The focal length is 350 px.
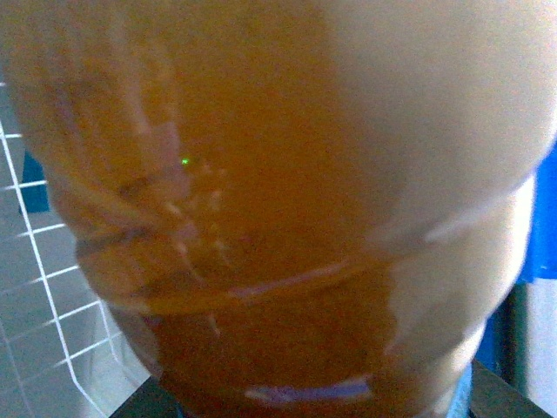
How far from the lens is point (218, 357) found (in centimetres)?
9.7

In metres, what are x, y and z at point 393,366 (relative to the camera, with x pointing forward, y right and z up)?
(0.090, 0.030, -0.040)

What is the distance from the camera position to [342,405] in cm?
8.2

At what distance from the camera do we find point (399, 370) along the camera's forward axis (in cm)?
8.9

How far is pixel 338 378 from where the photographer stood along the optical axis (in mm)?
88

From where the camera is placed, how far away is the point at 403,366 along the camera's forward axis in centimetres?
9.0

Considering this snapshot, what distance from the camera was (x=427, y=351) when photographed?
96mm

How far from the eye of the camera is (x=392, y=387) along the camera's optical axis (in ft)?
0.282

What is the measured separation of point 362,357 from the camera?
91 millimetres

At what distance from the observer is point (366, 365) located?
90 millimetres
